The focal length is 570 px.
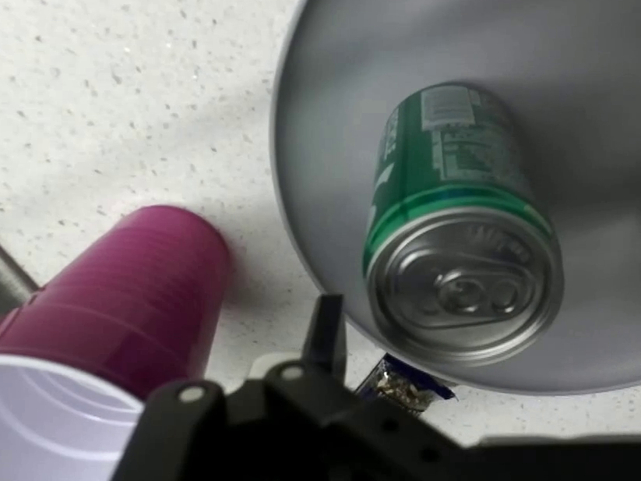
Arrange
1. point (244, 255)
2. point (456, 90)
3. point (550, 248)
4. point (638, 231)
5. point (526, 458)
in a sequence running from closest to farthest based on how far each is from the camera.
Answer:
point (526, 458)
point (550, 248)
point (456, 90)
point (638, 231)
point (244, 255)

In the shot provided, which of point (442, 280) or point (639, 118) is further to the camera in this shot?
point (639, 118)

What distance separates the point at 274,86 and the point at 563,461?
17.3 centimetres

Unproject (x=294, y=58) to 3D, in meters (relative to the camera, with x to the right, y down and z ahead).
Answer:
(-0.009, -0.068, 0.218)

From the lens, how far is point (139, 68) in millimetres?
242

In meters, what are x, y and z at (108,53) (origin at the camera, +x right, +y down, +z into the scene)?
(-0.083, -0.075, 0.241)

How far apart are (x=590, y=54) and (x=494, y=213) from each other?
0.374 ft

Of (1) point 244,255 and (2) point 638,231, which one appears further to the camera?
(1) point 244,255

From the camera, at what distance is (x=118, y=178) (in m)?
0.273

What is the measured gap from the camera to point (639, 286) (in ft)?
0.870

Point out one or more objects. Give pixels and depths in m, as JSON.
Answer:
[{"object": "magenta cup", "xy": [130, 296], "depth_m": 0.212}]

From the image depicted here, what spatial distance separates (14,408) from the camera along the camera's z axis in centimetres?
23.3

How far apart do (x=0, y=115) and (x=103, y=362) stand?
0.464 feet

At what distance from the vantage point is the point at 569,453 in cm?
8.6

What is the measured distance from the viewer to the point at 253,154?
257 mm

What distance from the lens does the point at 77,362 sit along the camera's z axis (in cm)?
17.5

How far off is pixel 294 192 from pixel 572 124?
0.121 meters

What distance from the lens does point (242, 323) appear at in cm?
31.3
